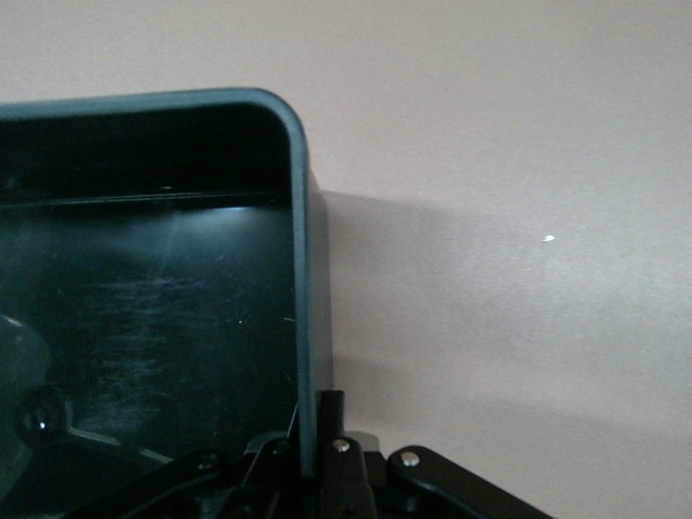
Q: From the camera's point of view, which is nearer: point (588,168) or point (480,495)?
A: point (480,495)
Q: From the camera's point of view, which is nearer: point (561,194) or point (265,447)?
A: point (265,447)
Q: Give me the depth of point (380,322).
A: 0.20m
